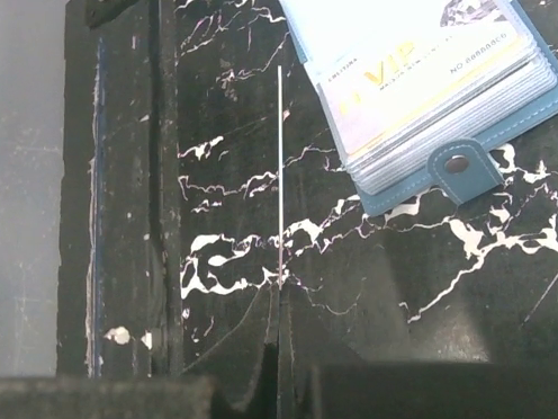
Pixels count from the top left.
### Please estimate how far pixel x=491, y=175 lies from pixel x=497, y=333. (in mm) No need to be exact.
67 mm

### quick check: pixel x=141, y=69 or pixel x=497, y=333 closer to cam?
pixel x=497, y=333

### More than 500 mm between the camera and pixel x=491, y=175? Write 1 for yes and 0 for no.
0

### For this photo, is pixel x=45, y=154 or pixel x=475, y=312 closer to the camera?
pixel x=475, y=312

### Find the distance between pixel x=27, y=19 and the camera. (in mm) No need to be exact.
559 mm

